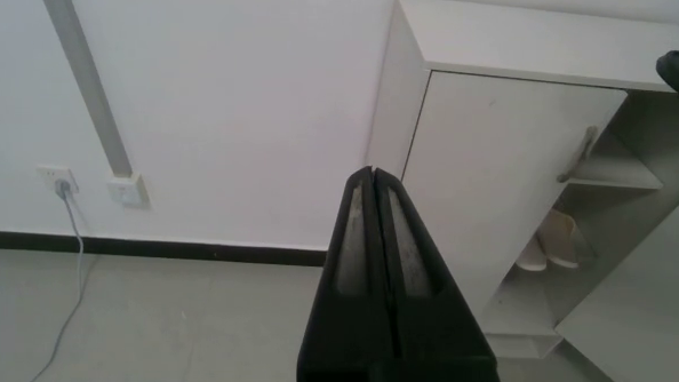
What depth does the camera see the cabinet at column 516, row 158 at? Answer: 47.4 cm
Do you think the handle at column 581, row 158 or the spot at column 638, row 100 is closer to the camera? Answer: The handle at column 581, row 158
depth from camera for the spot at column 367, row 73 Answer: 67.7 cm
